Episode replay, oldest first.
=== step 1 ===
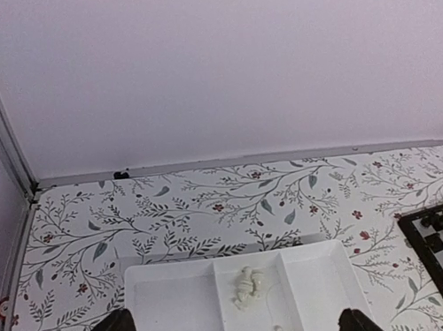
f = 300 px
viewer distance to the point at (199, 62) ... 42.0 cm.
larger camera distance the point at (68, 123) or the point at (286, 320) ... The point at (68, 123).
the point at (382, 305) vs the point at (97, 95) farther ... The point at (97, 95).
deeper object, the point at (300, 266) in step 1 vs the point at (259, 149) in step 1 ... The point at (259, 149) in step 1.
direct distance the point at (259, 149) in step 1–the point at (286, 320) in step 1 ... 31.5 cm.
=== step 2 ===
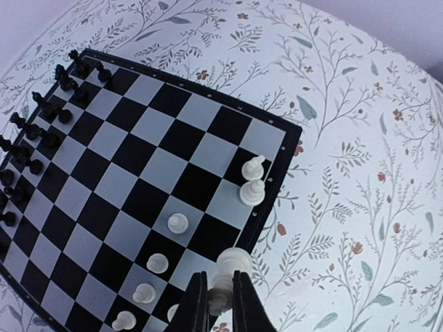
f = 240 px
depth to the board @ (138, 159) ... 19.7 cm.
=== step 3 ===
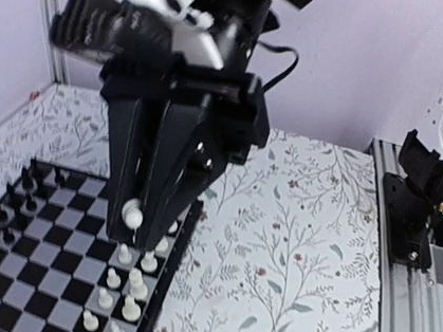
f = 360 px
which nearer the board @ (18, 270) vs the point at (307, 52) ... The board @ (18, 270).
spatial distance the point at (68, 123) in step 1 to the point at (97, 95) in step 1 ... 7.2 cm.
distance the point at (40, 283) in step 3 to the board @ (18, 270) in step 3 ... 3.8 cm.
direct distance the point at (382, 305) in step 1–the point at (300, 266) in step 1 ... 12.1 cm.
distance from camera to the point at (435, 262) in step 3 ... 45.3 cm.
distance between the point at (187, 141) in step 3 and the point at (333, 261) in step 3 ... 34.2 cm.
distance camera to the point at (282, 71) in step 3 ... 65.9 cm.
